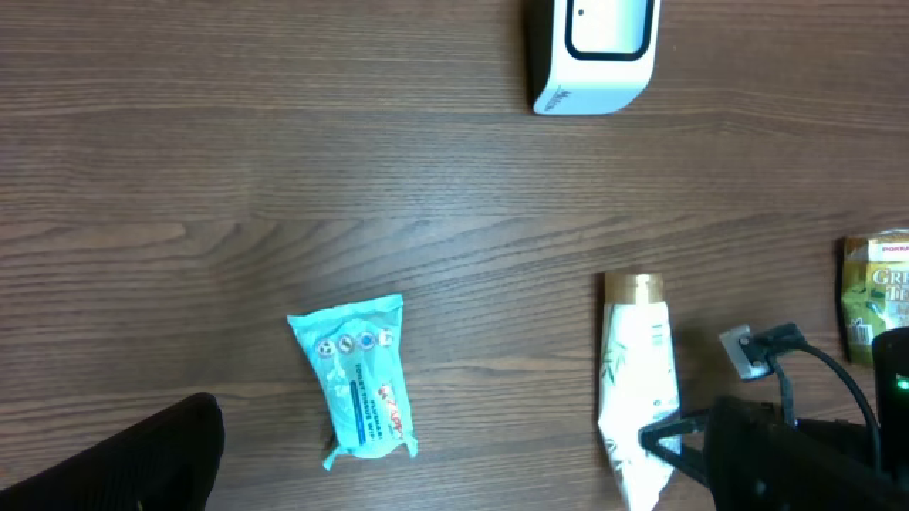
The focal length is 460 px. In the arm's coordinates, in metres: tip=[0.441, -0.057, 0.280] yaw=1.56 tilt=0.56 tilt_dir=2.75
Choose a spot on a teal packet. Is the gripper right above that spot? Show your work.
Teal packet: pixel (348, 334)
Where the gripper would land: (376, 320)
Offset right in the image ≈ -0.021 m
Offset up in the image ≈ -0.010 m
Image right, in the arm's axes = (cos(yaw), sin(yaw)) = (cos(1.56), sin(1.56)) = (0.011, 1.000)
Image up, in the arm's axes = (-sin(yaw), cos(yaw)) = (-1.000, 0.011)
Move = offset right × image right + offset up × image up = -0.021 × (0.011, 1.000) + (-0.010) × (-1.000, 0.011) = (0.010, -0.021) m
Target = tip + move = (0.441, -0.057) + (0.010, -0.021) = (0.451, -0.078) m
Length of the move = √(0.010² + (-0.021)²) = 0.023 m
Lined up (within 0.02 m)? 0.023 ≥ 0.02, so no
